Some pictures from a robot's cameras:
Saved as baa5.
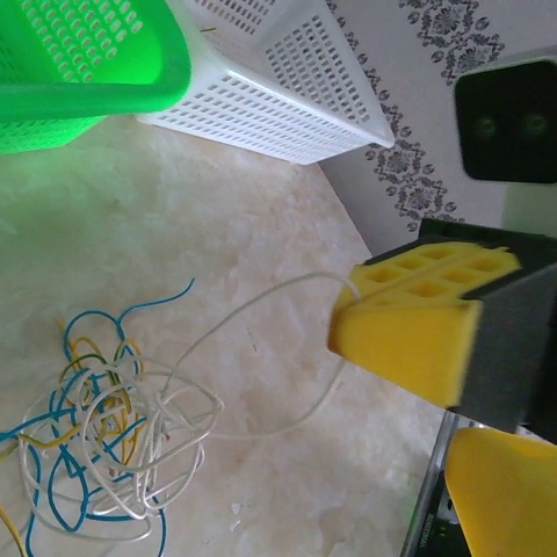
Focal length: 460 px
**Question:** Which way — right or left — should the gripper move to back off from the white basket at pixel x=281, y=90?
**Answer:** Left

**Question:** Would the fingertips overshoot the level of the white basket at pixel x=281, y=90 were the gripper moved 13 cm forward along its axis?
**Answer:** No

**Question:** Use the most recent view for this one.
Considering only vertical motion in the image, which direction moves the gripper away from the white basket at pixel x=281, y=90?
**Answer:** Down

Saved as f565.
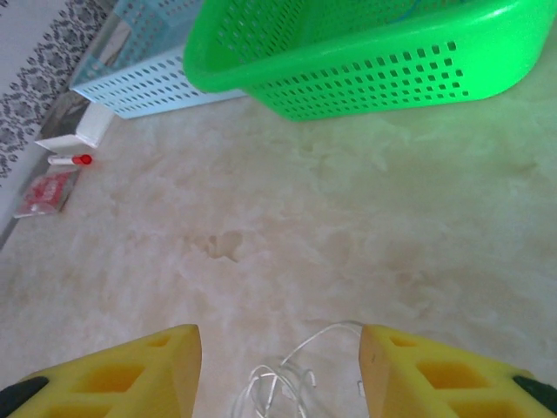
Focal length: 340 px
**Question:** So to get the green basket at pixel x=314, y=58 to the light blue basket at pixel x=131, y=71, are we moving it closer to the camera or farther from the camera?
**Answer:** Farther

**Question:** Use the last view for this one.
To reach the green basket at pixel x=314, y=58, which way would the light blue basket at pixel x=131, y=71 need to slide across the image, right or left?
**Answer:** Right

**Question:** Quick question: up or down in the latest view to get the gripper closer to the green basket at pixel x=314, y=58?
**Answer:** Up

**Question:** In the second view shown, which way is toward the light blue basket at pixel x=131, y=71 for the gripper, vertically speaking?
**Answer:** Up

